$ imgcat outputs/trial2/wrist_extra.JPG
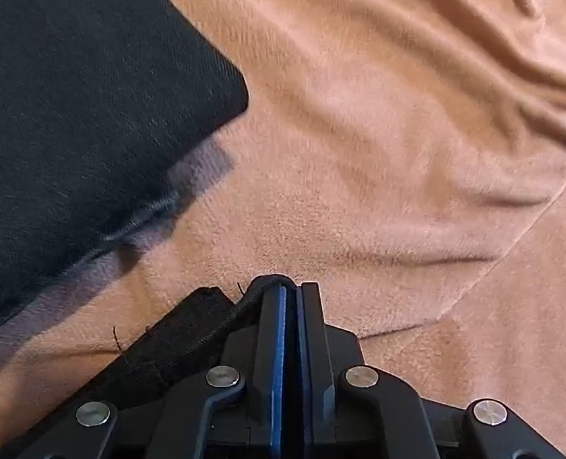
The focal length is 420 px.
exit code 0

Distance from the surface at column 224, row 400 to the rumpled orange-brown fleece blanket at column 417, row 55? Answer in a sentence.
The surface at column 224, row 400 lies at a distance from the rumpled orange-brown fleece blanket at column 417, row 55 of about 16.2 centimetres.
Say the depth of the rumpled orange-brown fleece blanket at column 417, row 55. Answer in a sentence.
The rumpled orange-brown fleece blanket at column 417, row 55 appears at a camera distance of 16.8 centimetres.
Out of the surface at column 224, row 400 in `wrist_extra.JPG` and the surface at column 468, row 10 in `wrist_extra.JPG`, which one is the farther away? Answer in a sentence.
Seen from the camera, of the surface at column 224, row 400 in `wrist_extra.JPG` and the surface at column 468, row 10 in `wrist_extra.JPG` the further one is the surface at column 468, row 10 in `wrist_extra.JPG`.
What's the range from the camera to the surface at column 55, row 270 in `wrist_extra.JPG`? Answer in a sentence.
The photo places the surface at column 55, row 270 in `wrist_extra.JPG` at a depth of 9.7 centimetres.
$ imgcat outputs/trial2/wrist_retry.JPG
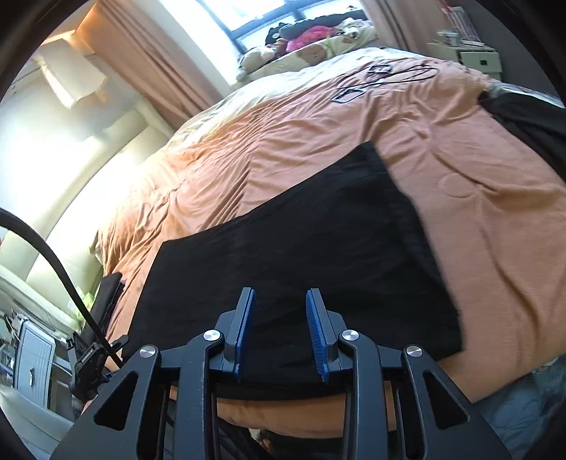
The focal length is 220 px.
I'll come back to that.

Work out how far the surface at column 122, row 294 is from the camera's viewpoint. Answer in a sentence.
The distance from the camera to the surface at column 122, row 294 comes out to 51.0 centimetres.
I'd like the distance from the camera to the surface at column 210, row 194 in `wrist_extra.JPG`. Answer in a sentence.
Seen from the camera, the surface at column 210, row 194 in `wrist_extra.JPG` lies at a depth of 13.8 centimetres.
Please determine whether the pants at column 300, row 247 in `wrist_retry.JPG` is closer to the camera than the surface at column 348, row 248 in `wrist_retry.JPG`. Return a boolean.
False
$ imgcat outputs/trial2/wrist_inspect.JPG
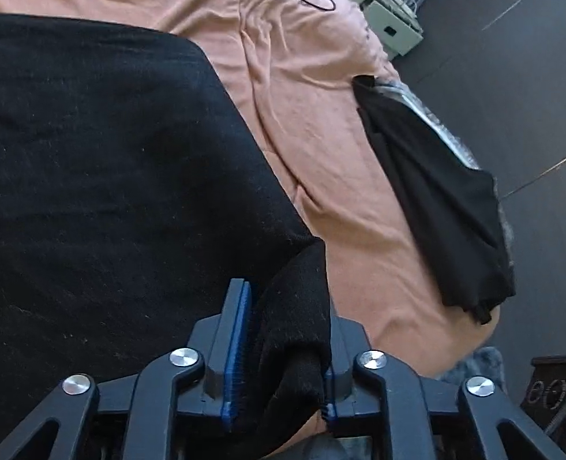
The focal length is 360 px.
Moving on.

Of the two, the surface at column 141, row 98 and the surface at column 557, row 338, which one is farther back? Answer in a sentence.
Ranking the surface at column 141, row 98 and the surface at column 557, row 338 by depth, the farther comes out as the surface at column 557, row 338.
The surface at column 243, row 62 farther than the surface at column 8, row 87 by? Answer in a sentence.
Taking the surface at column 8, row 87 as the reference, the surface at column 243, row 62 is farther away by 23.4 centimetres.
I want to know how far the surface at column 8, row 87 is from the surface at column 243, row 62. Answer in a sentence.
A straight line from the surface at column 8, row 87 to the surface at column 243, row 62 would be 28.9 centimetres long.
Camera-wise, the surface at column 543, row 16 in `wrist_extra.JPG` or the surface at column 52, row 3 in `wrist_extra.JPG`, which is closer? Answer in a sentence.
The surface at column 543, row 16 in `wrist_extra.JPG` and the surface at column 52, row 3 in `wrist_extra.JPG` differ in depth, and the closer of them is the surface at column 52, row 3 in `wrist_extra.JPG`.
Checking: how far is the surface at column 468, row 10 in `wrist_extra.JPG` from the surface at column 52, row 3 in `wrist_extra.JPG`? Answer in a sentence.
The estimated distance from the surface at column 52, row 3 in `wrist_extra.JPG` to the surface at column 468, row 10 in `wrist_extra.JPG` is 18.9 centimetres.
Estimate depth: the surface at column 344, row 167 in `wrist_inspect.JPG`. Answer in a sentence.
In camera coordinates, the surface at column 344, row 167 in `wrist_inspect.JPG` has a depth of 43.8 centimetres.
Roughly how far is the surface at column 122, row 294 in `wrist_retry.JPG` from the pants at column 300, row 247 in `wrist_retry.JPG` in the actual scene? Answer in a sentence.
The real-world distance between the surface at column 122, row 294 in `wrist_retry.JPG` and the pants at column 300, row 247 in `wrist_retry.JPG` is approximately 55.3 centimetres.
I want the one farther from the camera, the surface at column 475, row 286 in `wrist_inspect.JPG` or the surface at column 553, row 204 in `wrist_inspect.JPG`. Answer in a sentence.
Measured from the camera, the farther of the surface at column 475, row 286 in `wrist_inspect.JPG` and the surface at column 553, row 204 in `wrist_inspect.JPG` is the surface at column 553, row 204 in `wrist_inspect.JPG`.
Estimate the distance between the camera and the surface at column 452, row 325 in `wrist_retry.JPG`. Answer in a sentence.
The estimated depth of the surface at column 452, row 325 in `wrist_retry.JPG` from the camera is 13.1 centimetres.
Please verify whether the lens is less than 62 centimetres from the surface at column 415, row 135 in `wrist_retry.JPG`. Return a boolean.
True
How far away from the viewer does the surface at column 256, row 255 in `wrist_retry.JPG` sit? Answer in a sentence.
The depth of the surface at column 256, row 255 in `wrist_retry.JPG` is 30.8 centimetres.
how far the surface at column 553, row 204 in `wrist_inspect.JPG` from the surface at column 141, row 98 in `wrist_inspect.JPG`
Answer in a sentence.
The distance from the surface at column 553, row 204 in `wrist_inspect.JPG` to the surface at column 141, row 98 in `wrist_inspect.JPG` is 146.2 centimetres.
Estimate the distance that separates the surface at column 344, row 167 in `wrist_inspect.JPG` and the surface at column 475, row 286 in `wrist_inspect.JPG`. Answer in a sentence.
The surface at column 475, row 286 in `wrist_inspect.JPG` lies at a distance from the surface at column 344, row 167 in `wrist_inspect.JPG` of about 25.0 centimetres.
